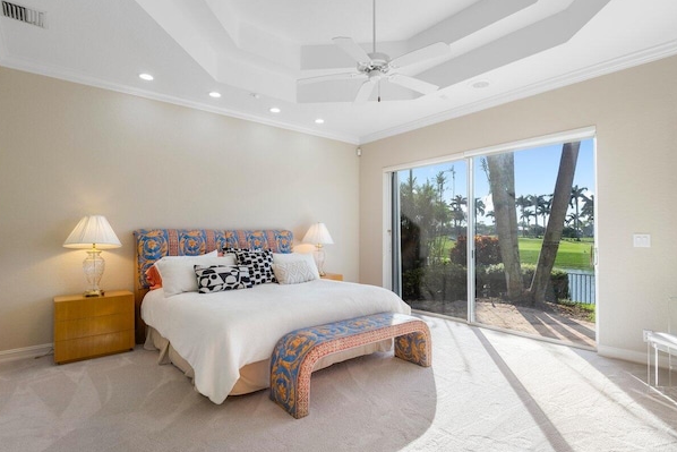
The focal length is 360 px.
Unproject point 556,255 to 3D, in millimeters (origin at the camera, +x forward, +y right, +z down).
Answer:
(3943, 2388, 322)

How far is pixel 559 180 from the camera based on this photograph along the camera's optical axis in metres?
3.93

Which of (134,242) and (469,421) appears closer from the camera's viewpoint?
(469,421)

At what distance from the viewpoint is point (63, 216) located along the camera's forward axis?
3477mm

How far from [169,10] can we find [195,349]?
2.65 m

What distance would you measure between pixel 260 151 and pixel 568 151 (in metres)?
3.70

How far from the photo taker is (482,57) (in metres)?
3.57

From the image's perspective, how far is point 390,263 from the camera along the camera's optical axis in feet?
18.9

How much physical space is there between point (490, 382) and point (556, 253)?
1.86m

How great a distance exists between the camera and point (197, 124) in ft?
14.3

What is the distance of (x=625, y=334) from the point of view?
333 centimetres

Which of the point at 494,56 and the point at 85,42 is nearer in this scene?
the point at 85,42

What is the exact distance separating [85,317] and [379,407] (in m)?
2.74

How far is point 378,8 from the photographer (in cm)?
315

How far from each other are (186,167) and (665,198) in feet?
15.7

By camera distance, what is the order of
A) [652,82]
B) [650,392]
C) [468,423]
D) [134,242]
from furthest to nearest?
[134,242] → [652,82] → [650,392] → [468,423]

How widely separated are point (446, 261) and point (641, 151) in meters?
2.43

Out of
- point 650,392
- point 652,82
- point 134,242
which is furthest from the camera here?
point 134,242

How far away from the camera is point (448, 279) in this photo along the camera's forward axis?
496cm

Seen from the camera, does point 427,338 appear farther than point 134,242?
No

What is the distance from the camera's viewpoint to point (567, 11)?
2993mm

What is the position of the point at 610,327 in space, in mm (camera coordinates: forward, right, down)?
(3419, 2585, 967)

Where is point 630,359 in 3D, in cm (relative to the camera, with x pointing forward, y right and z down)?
(330, 267, 122)
